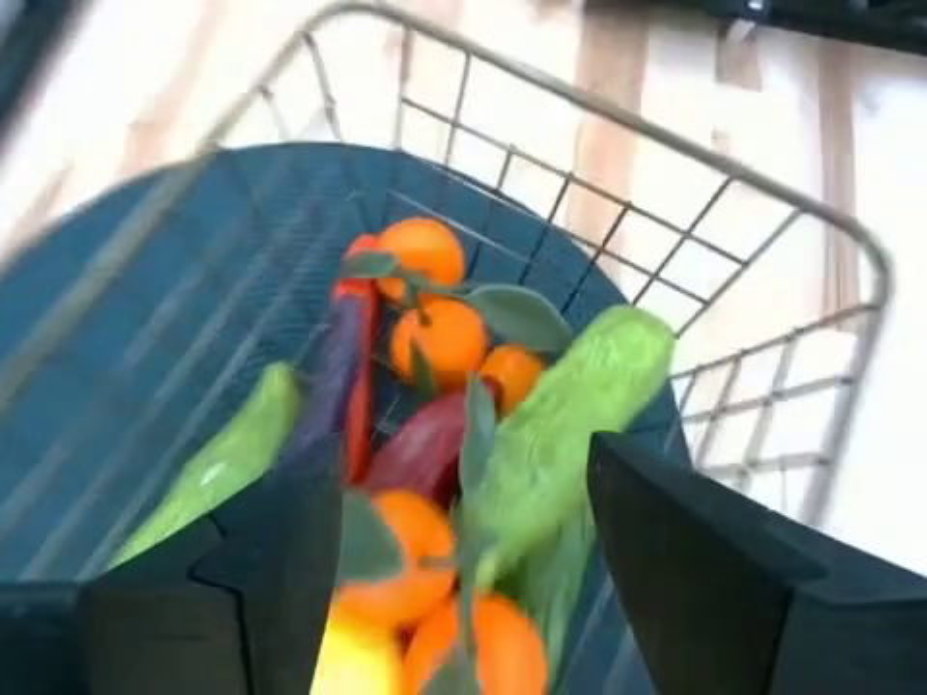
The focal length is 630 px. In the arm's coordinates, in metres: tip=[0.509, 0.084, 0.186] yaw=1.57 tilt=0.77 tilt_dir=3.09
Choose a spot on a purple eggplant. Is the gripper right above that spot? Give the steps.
Purple eggplant: at (340, 367)
Where the gripper would land: (424, 546)
Gap right in the picture ≈ -0.032 m
Gap up in the picture ≈ 0.072 m
Picture right, in the arm's axes = (cos(yaw), sin(yaw)) = (cos(1.57), sin(1.57)) = (0.001, 1.000)
Picture up, in the arm's axes = (-sin(yaw), cos(yaw)) = (-1.000, 0.001)
Move = gap right · picture right + gap up · picture up = -0.032 · (0.001, 1.000) + 0.072 · (-1.000, 0.001) = (-0.072, -0.032) m
Goal = tip + move = (0.509, 0.084) + (-0.072, -0.032) = (0.437, 0.052) m
Distance to move = √((-0.072)² + (-0.032)²) = 0.079 m
Lined up (within 0.02 m)? 0.079 ≥ 0.02, so no
